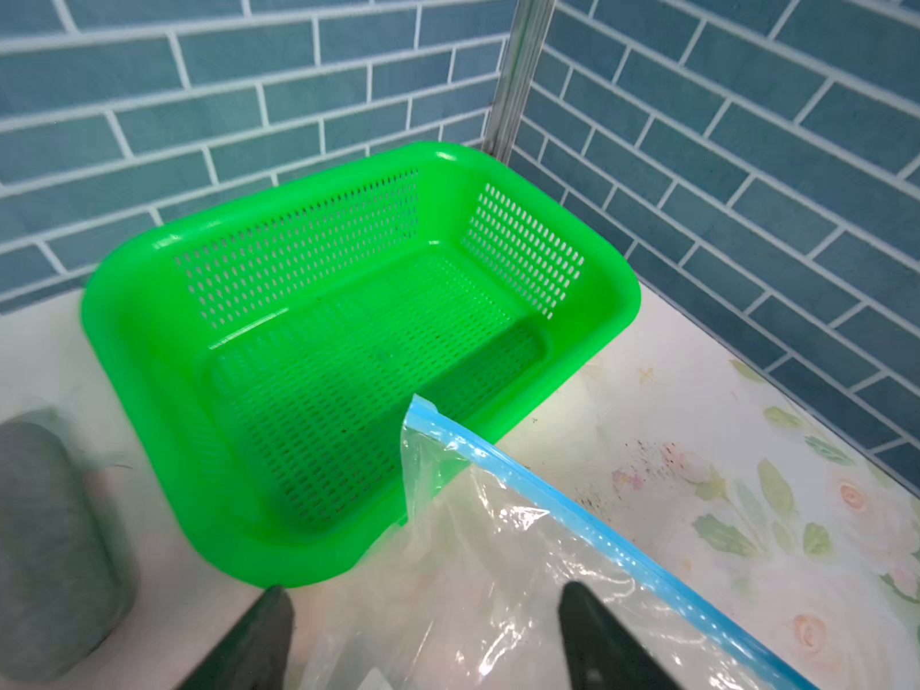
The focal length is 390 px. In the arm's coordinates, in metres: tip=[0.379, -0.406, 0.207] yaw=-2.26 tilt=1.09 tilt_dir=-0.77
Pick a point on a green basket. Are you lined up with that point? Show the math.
Green basket: pixel (123, 359)
Going straight down, the gripper lands at: (375, 635)
Offset right in the picture ≈ -0.163 m
Offset up in the picture ≈ 0.124 m
Picture right, in the arm's axes = (cos(yaw), sin(yaw)) = (cos(-2.26), sin(-2.26)) = (-0.636, -0.772)
Picture up, in the arm's axes = (-sin(yaw), cos(yaw)) = (0.772, -0.636)
Move = offset right × picture right + offset up × picture up = -0.163 × (-0.636, -0.772) + 0.124 × (0.772, -0.636) = (0.199, 0.047) m
Goal = tip + move = (0.379, -0.406) + (0.199, 0.047) = (0.578, -0.359) m
Distance to move = √(0.199² + 0.047²) = 0.204 m
Lined up (within 0.02 m)? 0.204 ≥ 0.02, so no
